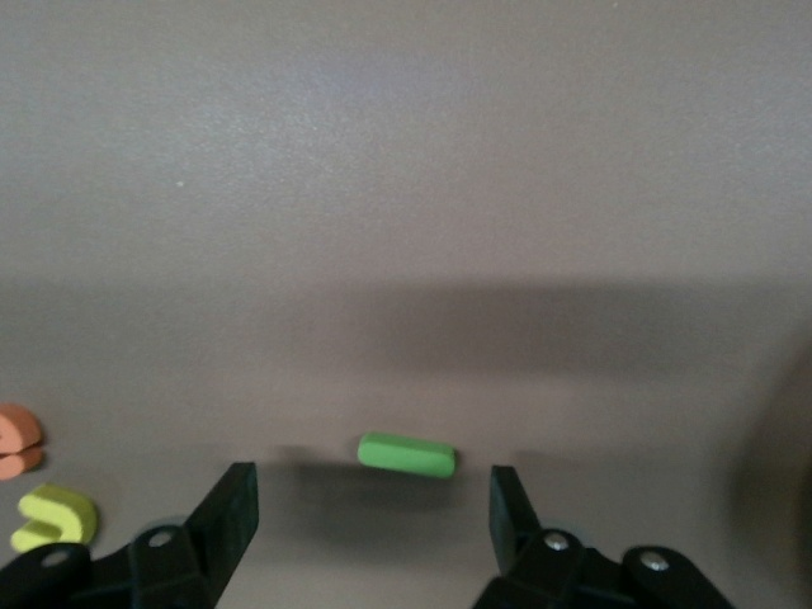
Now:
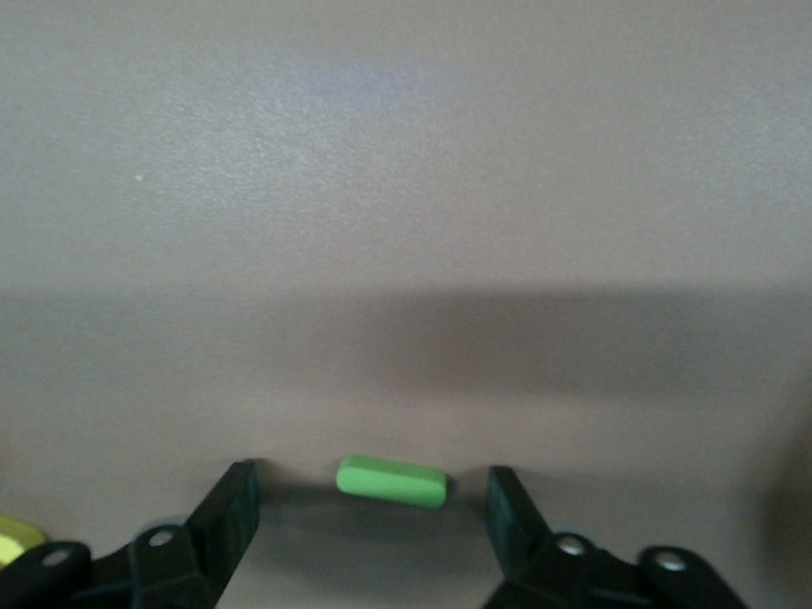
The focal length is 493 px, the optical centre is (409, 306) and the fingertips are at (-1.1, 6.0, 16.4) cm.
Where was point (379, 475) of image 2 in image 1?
[394, 449]
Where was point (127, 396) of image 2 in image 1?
[168, 379]
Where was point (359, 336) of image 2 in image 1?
[378, 327]
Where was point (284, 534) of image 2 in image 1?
[309, 503]
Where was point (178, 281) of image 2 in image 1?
[214, 276]
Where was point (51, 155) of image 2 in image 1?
[100, 162]
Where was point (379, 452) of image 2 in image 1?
[395, 429]
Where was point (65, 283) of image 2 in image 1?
[112, 278]
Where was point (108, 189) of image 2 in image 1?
[152, 194]
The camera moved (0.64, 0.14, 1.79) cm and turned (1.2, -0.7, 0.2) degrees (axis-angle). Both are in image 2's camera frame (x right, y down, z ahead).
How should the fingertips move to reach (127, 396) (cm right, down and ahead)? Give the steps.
Match in image 1: (168, 379)
Lens distortion: small
Without the rotation = (168, 379) rotated by (-1.2, 0.7, -0.2) degrees = (175, 390)
Parallax in x = 175 - 127 = 48 px
Pixels from centre = 175 - 409 = -234 px
Depth = (focal length · move right - pixels from centre · move ahead) / parallax = (493 · 0.64 - (-234) · 1.79) / 48 = (315.52 - (-418.86)) / 48 = 734.38 / 48 = 15.3 cm
Right of the camera = (x - centre x) · depth / focal length = (127 - 409) · 15.3 / 493 = -8.8 cm
Down from the camera = (y - centre y) · depth / focal length = (396 - 306) · 15.3 / 493 = 2.8 cm
From the fingertips = (right, down, depth) - fingertips = (-8.8, 2.8, 15.3) - (-1.1, 6.0, 16.4) = (-7.7, -3.2, -1.1) cm
If I closed now, would that point be between the fingertips? no
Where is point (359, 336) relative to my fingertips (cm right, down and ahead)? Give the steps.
Match in image 1: (378, 327)
Lens distortion: small
Without the rotation = (378, 327) rotated by (-1.2, 0.7, -0.2) degrees = (384, 337)
Parallax in x = 384 - 359 = 25 px
Pixels from centre = 384 - 409 = -25 px
Depth = (focal length · move right - pixels from centre · move ahead) / parallax = (493 · 0.64 - (-25) · 1.79) / 25 = (315.52 - (-44.75)) / 25 = 360.27 / 25 = 14.4 cm
Right of the camera = (x - centre x) · depth / focal length = (359 - 409) · 14.4 / 493 = -1.5 cm
Down from the camera = (y - centre y) · depth / focal length = (336 - 306) · 14.4 / 493 = 0.9 cm
From the fingertips = (right, down, depth) - fingertips = (-1.5, 0.9, 14.4) - (-1.1, 6.0, 16.4) = (-0.4, -5.1, -2.0) cm
If I closed now, would that point be between the fingertips? no
